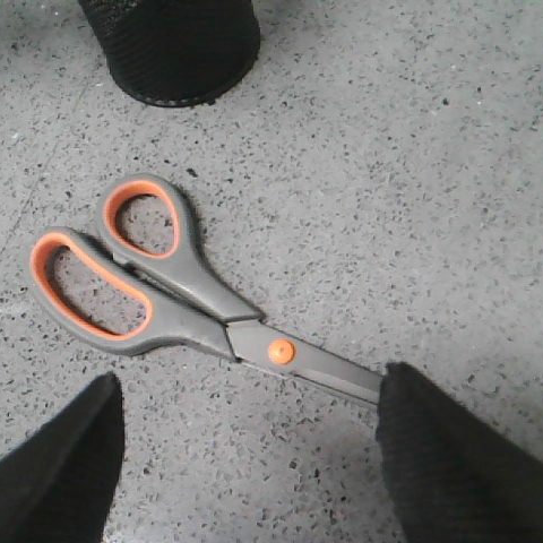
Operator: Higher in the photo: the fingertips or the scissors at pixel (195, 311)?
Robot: the scissors at pixel (195, 311)
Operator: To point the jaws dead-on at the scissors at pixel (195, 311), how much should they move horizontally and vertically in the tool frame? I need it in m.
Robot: 0.024 meters left, 0.029 meters down
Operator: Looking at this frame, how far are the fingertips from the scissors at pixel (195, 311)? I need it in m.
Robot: 0.114 meters
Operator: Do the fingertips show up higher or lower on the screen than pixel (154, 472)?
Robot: higher
